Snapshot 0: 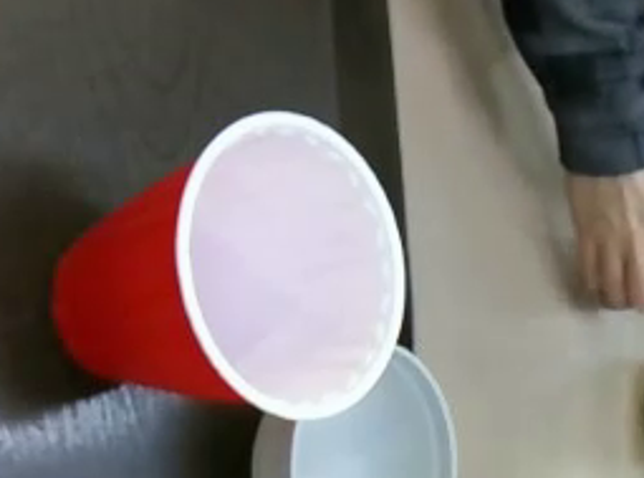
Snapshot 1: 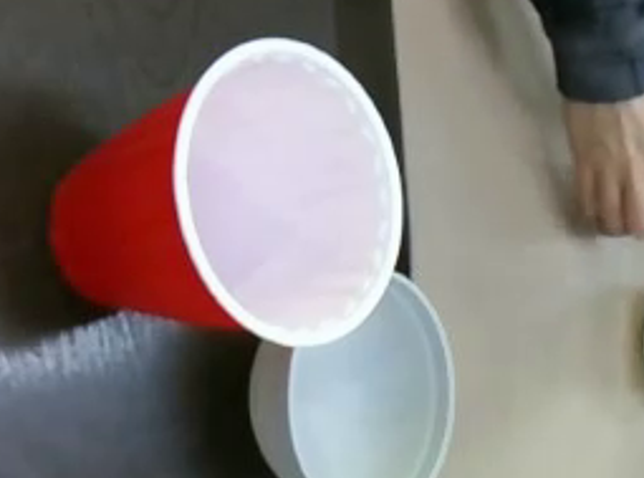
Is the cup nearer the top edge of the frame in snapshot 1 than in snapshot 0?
yes
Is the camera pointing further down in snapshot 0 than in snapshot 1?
no
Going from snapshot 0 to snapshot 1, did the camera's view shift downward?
yes
